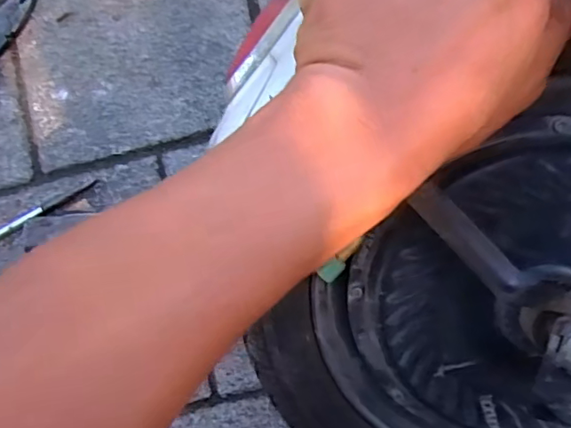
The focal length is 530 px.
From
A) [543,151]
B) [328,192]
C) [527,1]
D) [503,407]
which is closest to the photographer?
[328,192]

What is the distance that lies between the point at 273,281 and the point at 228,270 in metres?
0.018

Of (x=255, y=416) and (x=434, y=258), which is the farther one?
(x=255, y=416)

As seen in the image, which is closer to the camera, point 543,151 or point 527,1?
point 527,1

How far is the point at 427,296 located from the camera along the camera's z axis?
0.340m

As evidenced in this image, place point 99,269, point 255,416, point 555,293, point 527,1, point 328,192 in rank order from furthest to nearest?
1. point 255,416
2. point 555,293
3. point 527,1
4. point 328,192
5. point 99,269

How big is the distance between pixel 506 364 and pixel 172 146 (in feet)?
1.115

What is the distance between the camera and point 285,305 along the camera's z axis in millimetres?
356

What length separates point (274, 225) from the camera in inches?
7.70

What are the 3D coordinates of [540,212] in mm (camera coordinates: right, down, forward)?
(143, -1, 325)

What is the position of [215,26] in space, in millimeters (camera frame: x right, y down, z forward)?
(-70, -187, 527)

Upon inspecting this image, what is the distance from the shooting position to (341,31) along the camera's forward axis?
0.706ft

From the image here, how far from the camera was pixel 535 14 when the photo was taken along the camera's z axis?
0.226m

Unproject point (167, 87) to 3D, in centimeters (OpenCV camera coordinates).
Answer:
(-11.9, -12.7, 52.4)

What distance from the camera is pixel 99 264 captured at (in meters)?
0.171

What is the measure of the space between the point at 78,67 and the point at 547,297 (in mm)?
458

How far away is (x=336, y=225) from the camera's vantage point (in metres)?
0.202

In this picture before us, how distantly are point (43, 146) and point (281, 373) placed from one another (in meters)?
0.336

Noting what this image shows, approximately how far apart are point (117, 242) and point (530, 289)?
8.25 inches

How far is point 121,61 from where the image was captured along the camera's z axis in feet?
1.726

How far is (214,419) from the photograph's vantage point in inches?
20.11

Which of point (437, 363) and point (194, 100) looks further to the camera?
point (194, 100)

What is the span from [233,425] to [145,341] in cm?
37.9
